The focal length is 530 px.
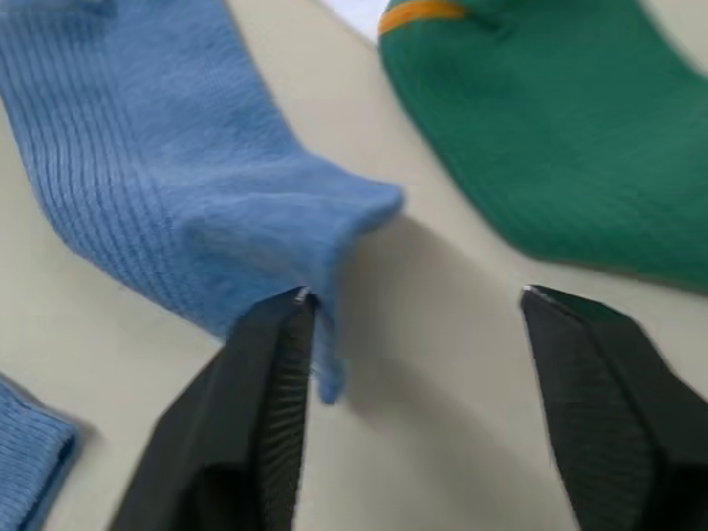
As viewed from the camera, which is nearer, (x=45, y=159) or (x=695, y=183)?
(x=695, y=183)

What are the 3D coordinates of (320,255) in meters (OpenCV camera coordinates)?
(-0.006, -0.002, 0.100)

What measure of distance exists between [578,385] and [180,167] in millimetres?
129

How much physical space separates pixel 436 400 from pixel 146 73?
0.468 ft

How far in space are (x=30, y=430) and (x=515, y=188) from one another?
136 mm

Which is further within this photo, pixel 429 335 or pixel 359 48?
pixel 359 48

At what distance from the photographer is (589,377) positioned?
72 mm

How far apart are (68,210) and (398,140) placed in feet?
0.324

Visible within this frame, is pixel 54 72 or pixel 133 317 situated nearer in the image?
pixel 133 317

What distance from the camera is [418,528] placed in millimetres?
110

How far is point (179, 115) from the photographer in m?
0.170

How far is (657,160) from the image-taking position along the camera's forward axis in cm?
12.8

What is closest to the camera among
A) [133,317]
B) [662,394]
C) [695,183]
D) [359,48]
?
[662,394]

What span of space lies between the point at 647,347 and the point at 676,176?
0.240ft

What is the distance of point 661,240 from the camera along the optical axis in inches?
4.83

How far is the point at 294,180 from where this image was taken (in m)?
0.132

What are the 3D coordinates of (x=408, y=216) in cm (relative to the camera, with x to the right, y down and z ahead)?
(1.5, -1.4, 14.9)

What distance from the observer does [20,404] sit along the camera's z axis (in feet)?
0.450

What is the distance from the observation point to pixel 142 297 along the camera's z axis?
0.148m

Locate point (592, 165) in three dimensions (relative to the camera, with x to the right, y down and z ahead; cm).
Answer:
(6.2, -2.6, 13.4)

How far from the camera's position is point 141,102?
17.5 cm

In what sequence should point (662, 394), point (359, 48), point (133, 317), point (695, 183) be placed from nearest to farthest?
point (662, 394) < point (695, 183) < point (133, 317) < point (359, 48)

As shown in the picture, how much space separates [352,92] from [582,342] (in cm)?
12.1
